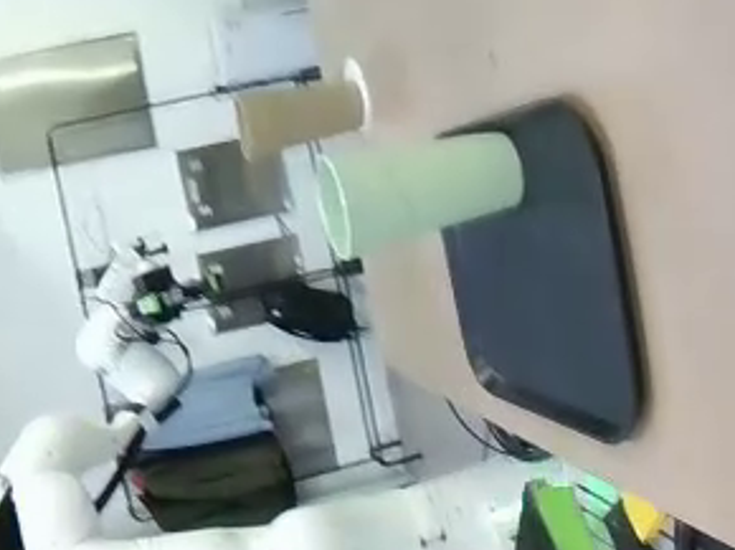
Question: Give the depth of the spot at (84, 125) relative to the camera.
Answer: Somewhere near 4.17m.

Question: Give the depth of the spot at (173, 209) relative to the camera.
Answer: Somewhere near 4.29m.

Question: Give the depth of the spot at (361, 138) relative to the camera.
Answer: Somewhere near 1.19m.

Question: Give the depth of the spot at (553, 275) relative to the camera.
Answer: Somewhere near 0.73m.

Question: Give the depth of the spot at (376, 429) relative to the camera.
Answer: Somewhere near 4.56m.

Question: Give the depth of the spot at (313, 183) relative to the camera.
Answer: Somewhere near 4.40m.

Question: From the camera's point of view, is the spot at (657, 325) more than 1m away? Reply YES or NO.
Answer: NO

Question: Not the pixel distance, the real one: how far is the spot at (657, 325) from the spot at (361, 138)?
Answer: Straight line: 0.66m.

